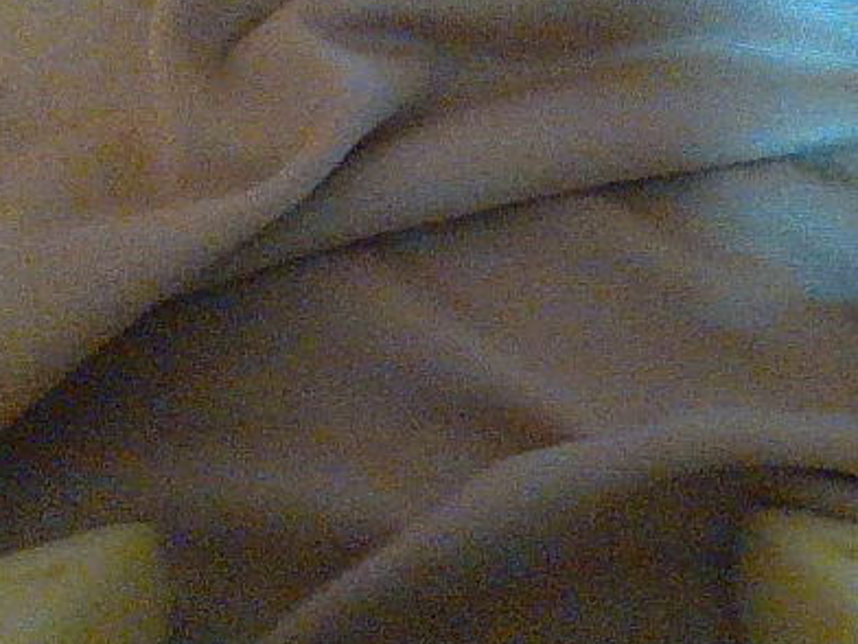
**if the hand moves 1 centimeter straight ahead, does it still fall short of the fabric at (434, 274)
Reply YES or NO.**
YES

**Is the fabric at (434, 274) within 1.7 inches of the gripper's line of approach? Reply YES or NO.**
YES

